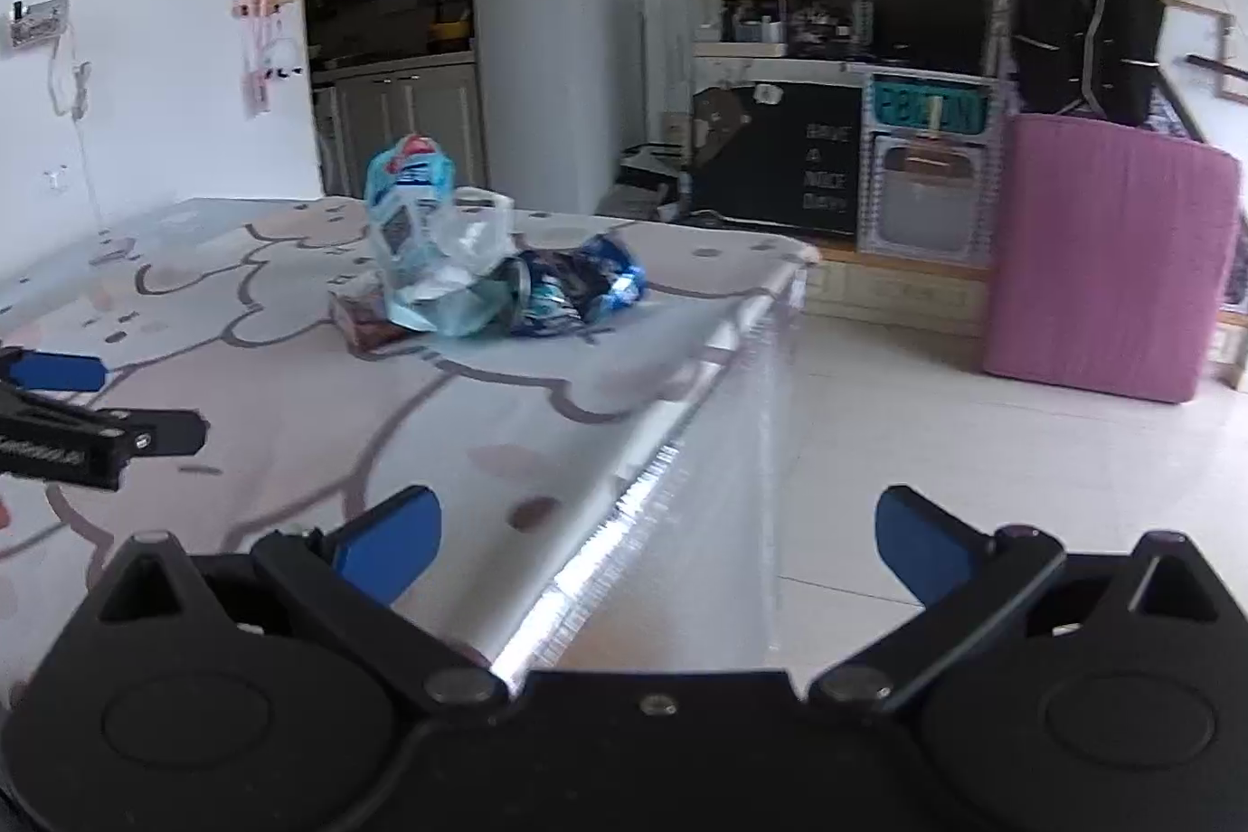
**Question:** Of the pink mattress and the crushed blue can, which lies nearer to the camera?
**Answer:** the crushed blue can

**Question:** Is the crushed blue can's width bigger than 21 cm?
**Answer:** no

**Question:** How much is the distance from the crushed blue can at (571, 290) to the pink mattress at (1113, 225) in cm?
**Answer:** 166.2 cm

